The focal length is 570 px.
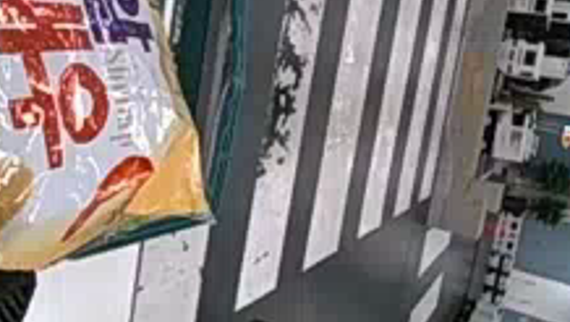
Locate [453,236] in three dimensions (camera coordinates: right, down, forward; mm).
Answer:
(2469, 1103, 8711)

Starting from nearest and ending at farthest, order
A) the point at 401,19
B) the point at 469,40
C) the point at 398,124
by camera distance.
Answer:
the point at 401,19 < the point at 398,124 < the point at 469,40

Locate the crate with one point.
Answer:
(226,64)

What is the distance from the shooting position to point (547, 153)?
1399.4 cm

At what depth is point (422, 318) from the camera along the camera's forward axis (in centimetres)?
771.9

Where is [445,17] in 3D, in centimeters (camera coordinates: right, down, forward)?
(144.5, -130.9, 515.2)

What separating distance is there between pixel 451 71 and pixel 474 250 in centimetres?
720.2

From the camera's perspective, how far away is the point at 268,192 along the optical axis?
8.630 ft

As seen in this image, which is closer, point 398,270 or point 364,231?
point 364,231

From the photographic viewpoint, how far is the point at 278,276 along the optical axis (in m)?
2.97

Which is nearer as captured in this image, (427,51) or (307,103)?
(307,103)

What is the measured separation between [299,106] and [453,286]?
322.21 inches

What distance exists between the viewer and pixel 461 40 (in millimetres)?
6075

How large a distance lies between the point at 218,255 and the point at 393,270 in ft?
11.22

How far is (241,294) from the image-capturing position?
103.53 inches

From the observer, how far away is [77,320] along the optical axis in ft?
1.74

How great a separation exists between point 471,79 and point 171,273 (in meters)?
5.50

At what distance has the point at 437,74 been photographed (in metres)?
5.36
